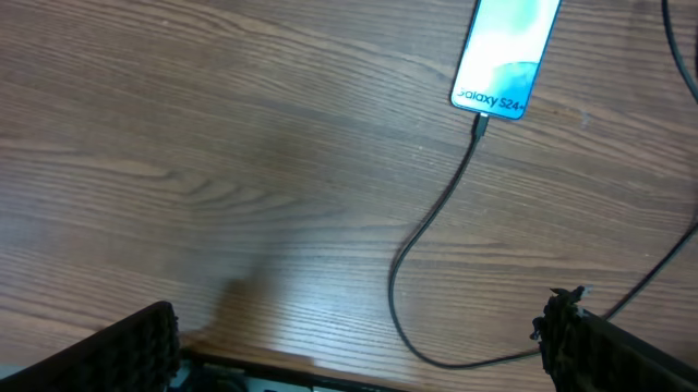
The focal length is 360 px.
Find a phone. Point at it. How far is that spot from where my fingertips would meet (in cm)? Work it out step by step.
Where the fingertips would meet: at (346, 322), depth: about 9.5 cm
Phone: at (515, 22), depth: about 33.1 cm
Forward = object depth - fingertip depth = 33.1 - 9.5 = 23.6 cm
Right of the fingertips: about 15.6 cm
Down from the fingertips: about -19.8 cm
Total distance = sqrt(forward^2 + right^2 + down^2) = sqrt(23.6^2 + 15.6^2 + (-19.8)^2) = 34.5 cm
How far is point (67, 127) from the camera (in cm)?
34.9
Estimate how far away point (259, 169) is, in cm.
36.3
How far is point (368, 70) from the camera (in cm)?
34.4
